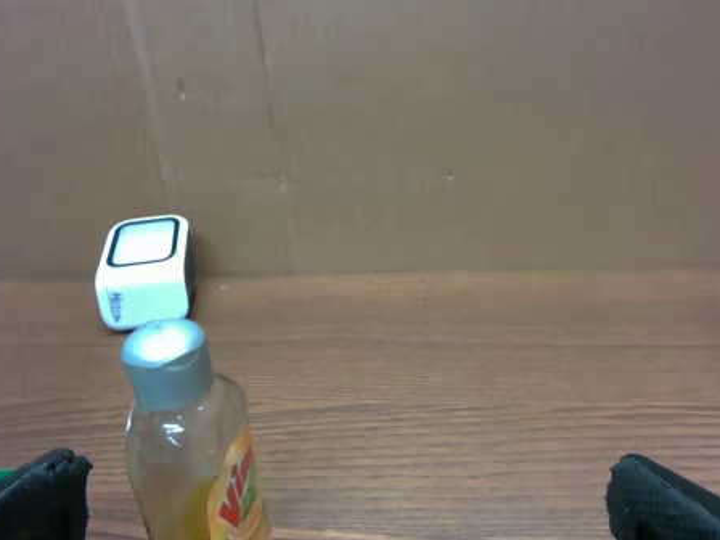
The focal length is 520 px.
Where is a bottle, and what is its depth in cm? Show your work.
Pixel: (192, 465)
Edge pixels: (127, 470), (251, 442)
Size in pixels = √((251 − 127)² + (470 − 442)²) = 127 px
Actual size ≈ 4.9 cm
Distance = focal length × actual size / size in pixels = 520 × 4.9 / 127 = 20.1 cm
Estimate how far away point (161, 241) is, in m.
0.573
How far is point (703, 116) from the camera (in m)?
0.528
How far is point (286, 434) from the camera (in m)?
0.387
